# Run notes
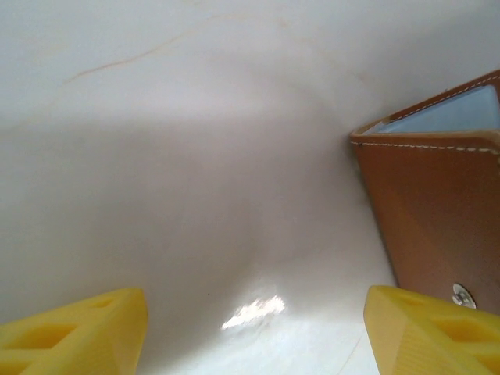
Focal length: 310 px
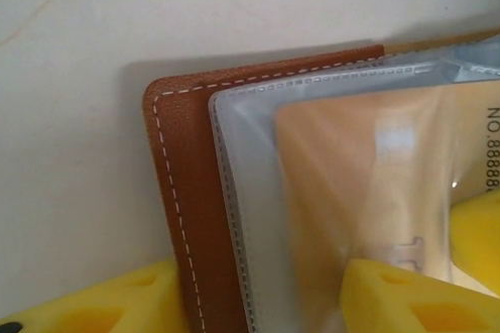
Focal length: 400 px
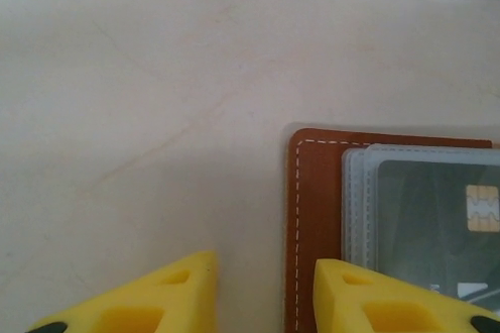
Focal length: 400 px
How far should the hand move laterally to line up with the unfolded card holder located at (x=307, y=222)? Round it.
Roughly 1 cm to the right for the unfolded card holder located at (x=307, y=222).
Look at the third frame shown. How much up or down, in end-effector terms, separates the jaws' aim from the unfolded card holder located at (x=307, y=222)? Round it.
Target offset 1 cm up.
